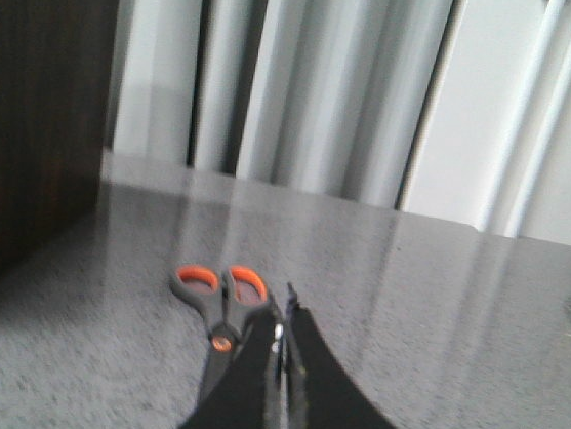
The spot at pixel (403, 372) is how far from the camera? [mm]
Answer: 354 mm
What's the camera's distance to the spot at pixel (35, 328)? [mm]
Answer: 307 mm
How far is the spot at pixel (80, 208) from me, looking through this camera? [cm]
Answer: 47.5 cm
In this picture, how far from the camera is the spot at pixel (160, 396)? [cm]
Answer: 27.5 cm
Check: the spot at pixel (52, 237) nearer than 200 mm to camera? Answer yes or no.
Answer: no
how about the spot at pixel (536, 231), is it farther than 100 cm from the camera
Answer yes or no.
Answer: no
